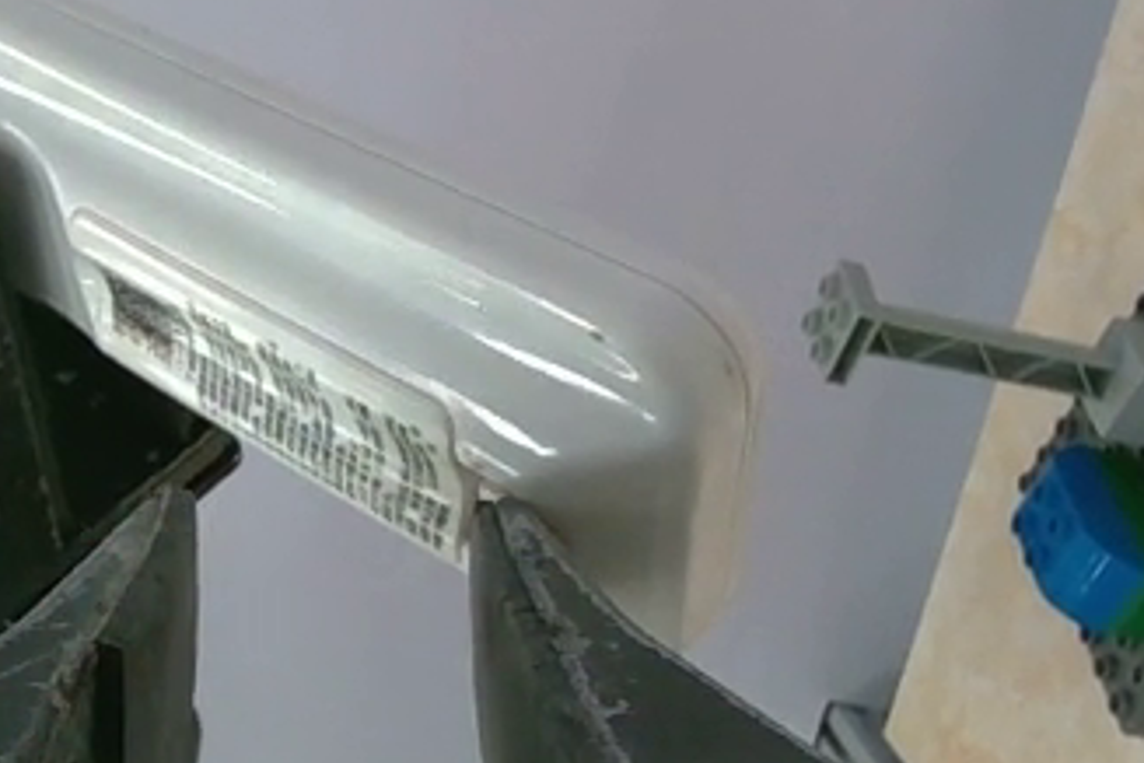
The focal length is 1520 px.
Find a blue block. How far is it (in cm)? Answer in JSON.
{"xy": [1079, 544], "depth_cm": 52.3}
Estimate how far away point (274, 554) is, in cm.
74.8
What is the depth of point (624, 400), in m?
0.133
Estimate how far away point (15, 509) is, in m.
0.215
